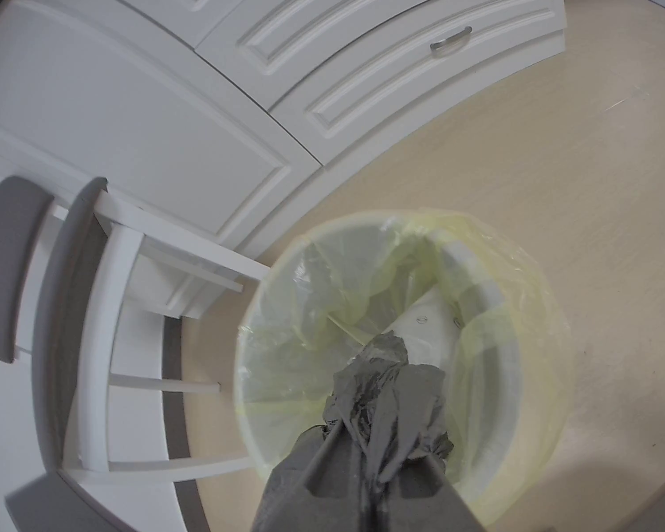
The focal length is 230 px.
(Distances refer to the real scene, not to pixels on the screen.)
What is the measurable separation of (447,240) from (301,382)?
7.91 inches

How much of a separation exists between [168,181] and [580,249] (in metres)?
0.781

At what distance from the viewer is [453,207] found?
15.05 inches

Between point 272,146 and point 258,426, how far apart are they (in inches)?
19.78

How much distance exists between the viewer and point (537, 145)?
30.9 cm

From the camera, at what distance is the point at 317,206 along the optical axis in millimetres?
636

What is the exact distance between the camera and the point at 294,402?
21.0cm

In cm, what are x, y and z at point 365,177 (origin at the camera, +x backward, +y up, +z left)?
(-56.0, 22.4, -7.9)

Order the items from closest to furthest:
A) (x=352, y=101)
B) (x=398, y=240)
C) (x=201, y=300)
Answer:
1. (x=398, y=240)
2. (x=352, y=101)
3. (x=201, y=300)

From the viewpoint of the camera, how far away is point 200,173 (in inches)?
18.51

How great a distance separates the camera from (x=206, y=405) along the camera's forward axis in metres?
0.676

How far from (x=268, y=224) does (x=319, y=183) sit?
185 mm

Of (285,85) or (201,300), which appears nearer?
(285,85)

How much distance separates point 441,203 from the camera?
40.0 cm

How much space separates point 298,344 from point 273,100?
1.450ft

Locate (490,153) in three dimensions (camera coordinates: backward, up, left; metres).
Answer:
(-0.370, 0.234, -0.303)

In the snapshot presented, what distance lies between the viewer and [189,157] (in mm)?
434

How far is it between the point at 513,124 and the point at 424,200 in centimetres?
26.9

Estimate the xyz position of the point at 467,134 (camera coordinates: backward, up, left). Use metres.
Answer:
(-0.419, 0.298, -0.284)

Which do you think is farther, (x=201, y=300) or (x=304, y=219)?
(x=201, y=300)

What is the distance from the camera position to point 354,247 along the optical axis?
0.180 m

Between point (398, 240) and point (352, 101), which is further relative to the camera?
point (352, 101)

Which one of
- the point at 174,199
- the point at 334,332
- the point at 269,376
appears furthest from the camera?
the point at 174,199
